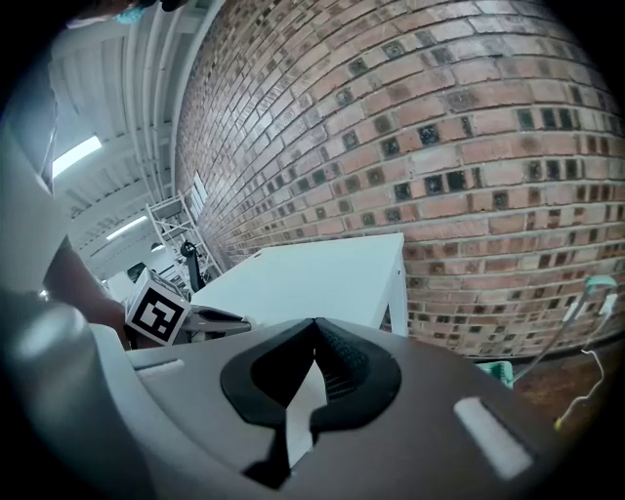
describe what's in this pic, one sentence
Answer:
A fisheye wrist-camera view shows dark gripper jaws in the foreground, a plain table beside a brick wall, a block with a black and white square marker on the left, and ceiling lights above.
What's the distance to the spot at pixel column 187, row 210 from the camera position? Reply in plain English.
Answer:
Judging by eye, the spot at pixel column 187, row 210 is 2003 mm from the camera.
Please tell me the depth of the spot at pixel column 296, row 285 as seen from the camera. Reply in plain English.
Answer:
Relative to the camera, the spot at pixel column 296, row 285 sits at a depth of 359 mm.
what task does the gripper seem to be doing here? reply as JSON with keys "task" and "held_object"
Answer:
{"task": "unclear, possibly holding or moving a thin white piece", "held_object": "thin white strip-like piece between the jaws"}
Tell me the distance from the camera to the spot at pixel column 250, row 243. Reply in plain English.
Answer:
Looking through the camera, the spot at pixel column 250, row 243 is about 1053 mm away.
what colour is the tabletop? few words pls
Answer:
White
What's the range from the camera to the table seen at column 312, row 278? Reply in plain English.
Answer:
The picture puts the table seen at column 312, row 278 at a depth of 357 mm.
